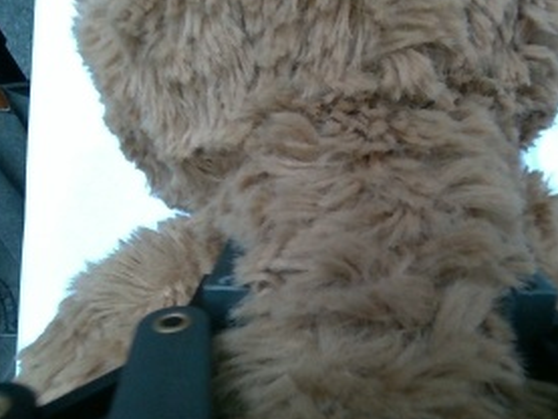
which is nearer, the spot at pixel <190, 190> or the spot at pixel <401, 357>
Between the spot at pixel <190, 190> and the spot at pixel <401, 357>, the one that comes first in depth is the spot at pixel <401, 357>.

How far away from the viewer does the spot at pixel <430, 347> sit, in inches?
The camera is separated from the spot at pixel <430, 347> by 2.5 inches.

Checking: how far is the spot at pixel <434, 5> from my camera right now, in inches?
From the viewpoint of this photo, the spot at pixel <434, 5> is 2.8 inches away.

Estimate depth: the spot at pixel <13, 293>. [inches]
The z-distance from the camera to the spot at pixel <13, 293> is 11.6 inches.

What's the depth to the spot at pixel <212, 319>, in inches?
Looking through the camera, the spot at pixel <212, 319> is about 3.0 inches away.

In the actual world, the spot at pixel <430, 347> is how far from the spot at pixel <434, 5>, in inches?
Straight-line distance, the spot at pixel <430, 347> to the spot at pixel <434, 5>: 2.2 inches.

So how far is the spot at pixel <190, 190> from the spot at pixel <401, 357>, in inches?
The spot at pixel <401, 357> lies at a distance from the spot at pixel <190, 190> of about 2.2 inches.

